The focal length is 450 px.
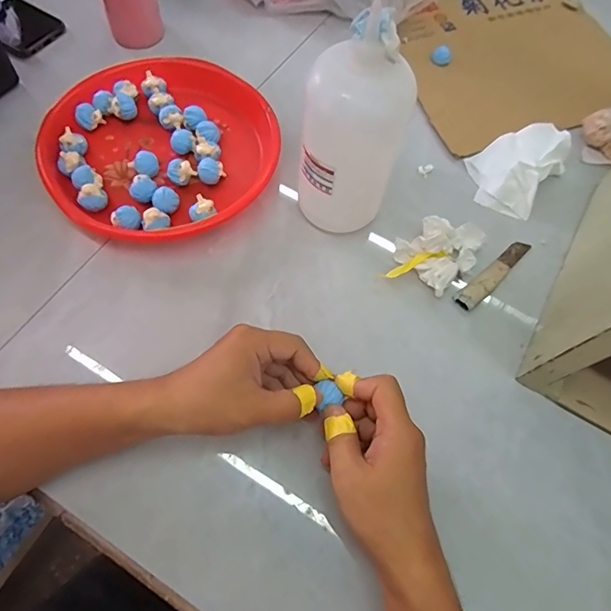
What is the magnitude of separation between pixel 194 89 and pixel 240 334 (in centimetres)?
36.2

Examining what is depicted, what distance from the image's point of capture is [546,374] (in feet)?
1.290

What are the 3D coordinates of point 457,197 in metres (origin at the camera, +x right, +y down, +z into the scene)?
(0.178, -0.126, 0.525)

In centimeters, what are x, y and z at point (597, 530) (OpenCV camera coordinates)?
(24.8, 19.1, 38.0)

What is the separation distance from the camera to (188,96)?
557 mm

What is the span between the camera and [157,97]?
522 millimetres

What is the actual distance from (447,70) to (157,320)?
508 millimetres

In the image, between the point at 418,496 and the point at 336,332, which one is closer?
the point at 418,496

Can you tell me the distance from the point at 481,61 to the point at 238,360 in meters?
0.557

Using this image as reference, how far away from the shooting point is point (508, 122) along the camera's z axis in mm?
591

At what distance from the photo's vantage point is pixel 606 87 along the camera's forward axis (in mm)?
608

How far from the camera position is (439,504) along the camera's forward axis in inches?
15.40

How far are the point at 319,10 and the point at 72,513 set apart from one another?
0.665m

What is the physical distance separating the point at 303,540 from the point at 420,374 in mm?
182

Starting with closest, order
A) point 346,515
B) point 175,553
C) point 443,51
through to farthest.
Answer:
point 346,515 < point 175,553 < point 443,51

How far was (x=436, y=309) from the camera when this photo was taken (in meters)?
0.460

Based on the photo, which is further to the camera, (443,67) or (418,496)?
(443,67)

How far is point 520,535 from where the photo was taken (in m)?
0.375

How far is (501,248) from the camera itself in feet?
1.629

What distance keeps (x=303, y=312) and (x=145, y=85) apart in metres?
0.336

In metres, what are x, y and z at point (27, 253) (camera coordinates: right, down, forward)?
(-0.287, -0.054, 0.463)

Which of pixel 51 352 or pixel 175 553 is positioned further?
pixel 51 352

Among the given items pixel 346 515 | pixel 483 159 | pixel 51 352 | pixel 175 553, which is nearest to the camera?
pixel 346 515
